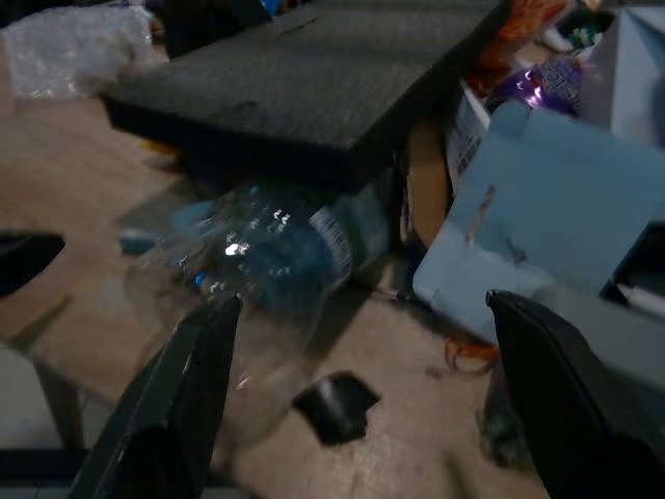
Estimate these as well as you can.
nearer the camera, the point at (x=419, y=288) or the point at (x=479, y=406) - the point at (x=479, y=406)
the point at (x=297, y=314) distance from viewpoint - 14.5 cm
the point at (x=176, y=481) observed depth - 6.7 cm
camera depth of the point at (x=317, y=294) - 14.9 cm
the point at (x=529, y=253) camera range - 15.0 cm
